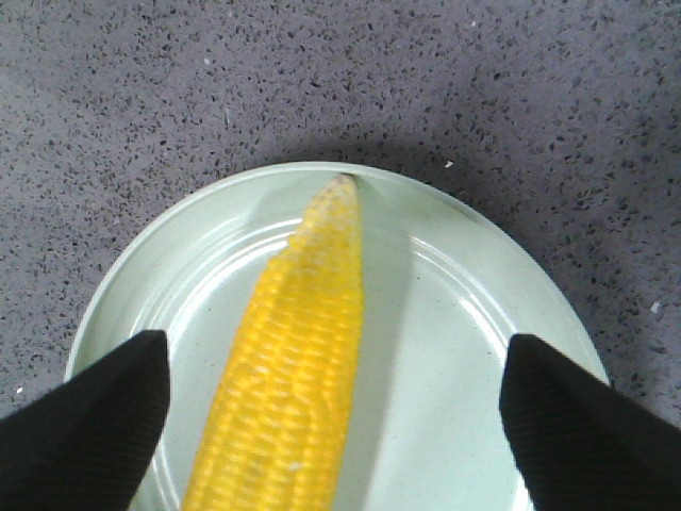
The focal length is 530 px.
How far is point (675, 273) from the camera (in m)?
0.174
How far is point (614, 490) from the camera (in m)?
0.077
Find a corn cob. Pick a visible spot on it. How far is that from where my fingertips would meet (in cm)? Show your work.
Where the fingertips would meet: pixel (340, 369), depth: about 12.0 cm
Corn cob: pixel (272, 442), depth: about 15.7 cm
Ahead = object depth - fingertip depth = 15.7 - 12.0 = 3.7 cm
Right of the fingertips: about -2.0 cm
Down from the fingertips: about 3.1 cm
Total distance = sqrt(ahead^2 + right^2 + down^2) = sqrt(3.7^2 + (-2.0)^2 + 3.1^2) = 5.2 cm
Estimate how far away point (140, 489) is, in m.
0.210
